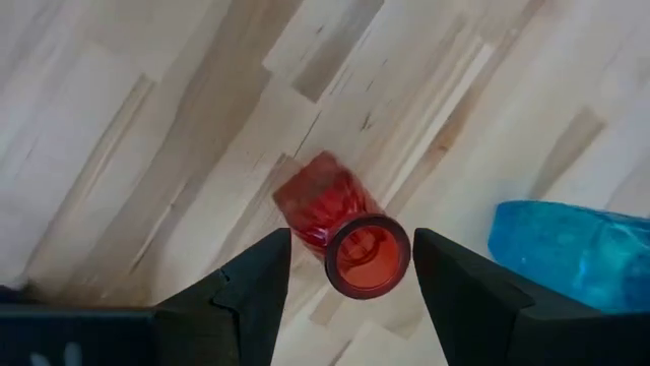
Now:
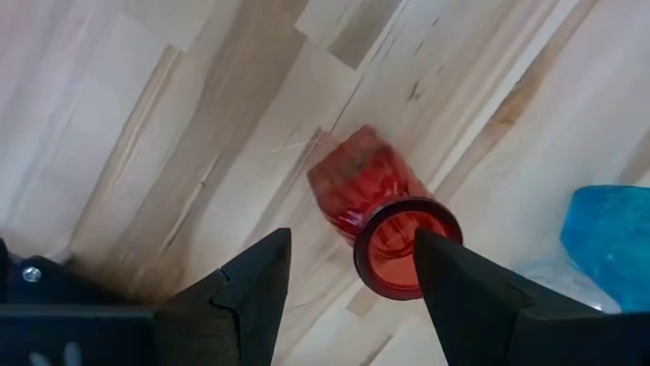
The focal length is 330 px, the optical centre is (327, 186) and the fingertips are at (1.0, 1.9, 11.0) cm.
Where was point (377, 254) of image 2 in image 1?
[341, 263]
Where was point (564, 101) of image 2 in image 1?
[485, 132]
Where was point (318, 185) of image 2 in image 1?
[285, 204]
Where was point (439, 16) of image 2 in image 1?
[387, 58]
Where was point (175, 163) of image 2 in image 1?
[144, 186]
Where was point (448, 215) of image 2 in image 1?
[399, 228]
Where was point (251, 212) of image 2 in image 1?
[218, 232]
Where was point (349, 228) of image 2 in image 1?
[316, 241]
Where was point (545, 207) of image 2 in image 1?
[475, 219]
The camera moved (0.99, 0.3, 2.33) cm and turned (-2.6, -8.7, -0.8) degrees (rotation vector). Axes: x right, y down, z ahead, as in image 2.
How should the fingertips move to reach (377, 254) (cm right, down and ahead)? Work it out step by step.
In image 1: (341, 263)
Lens distortion: small
With the camera's turn undone = (341, 263) rotated by (2.6, 8.7, 0.8) degrees = (391, 249)
Disparity in x = 391 - 377 = 14 px
Pixels from centre = 391 - 327 = 64 px
Depth = (focal length × move right - pixels from centre × move ahead) / disparity = (330 × 0.99 - 64 × 2.33) / 14 = (326.7 - 149.12) / 14 = 177.58 / 14 = 12.7 cm
Right of the camera = (x - centre x) × depth / focal length = (377 - 327) × 12.7 / 330 = 1.9 cm
Down from the camera = (y - centre y) × depth / focal length = (254 - 186) × 12.7 / 330 = 2.6 cm
From the fingertips = (right, down, depth) - fingertips = (1.9, 2.6, 12.7) - (1.0, 1.9, 11.0) = (0.9, 0.7, 1.7) cm
Between the fingers? maybe
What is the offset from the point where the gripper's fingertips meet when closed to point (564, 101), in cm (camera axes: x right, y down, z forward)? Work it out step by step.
In image 1: (485, 132)
Lens distortion: small, but the shift is too small to rely on once the turn is undone
Depth ≈ 21.0 cm
Right of the camera ≈ 15.3 cm
Down from the camera ≈ -5.5 cm
From the fingertips = (right, down, depth) - fingertips = (15.3, -5.5, 21.0) - (1.0, 1.9, 11.0) = (14.3, -7.4, 10.0) cm
Between the fingers? no
